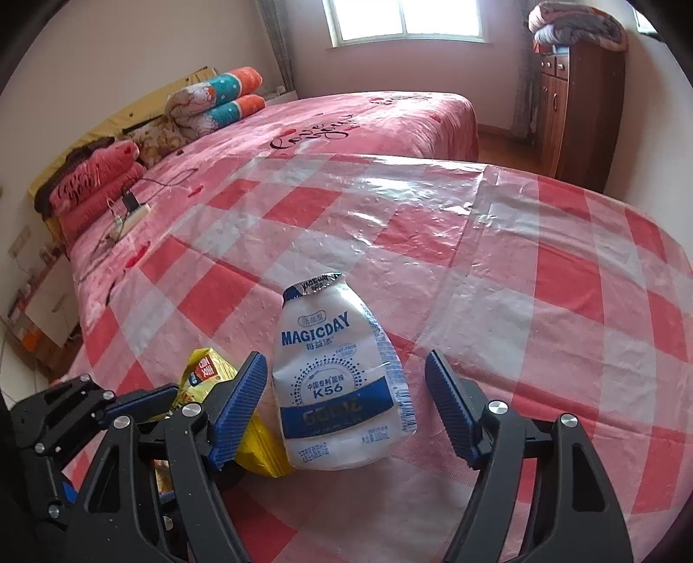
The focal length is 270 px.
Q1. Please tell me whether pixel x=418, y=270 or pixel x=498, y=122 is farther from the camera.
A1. pixel x=498, y=122

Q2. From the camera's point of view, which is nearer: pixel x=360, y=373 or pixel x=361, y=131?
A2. pixel x=360, y=373

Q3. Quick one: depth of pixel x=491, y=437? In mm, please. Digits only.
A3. 61

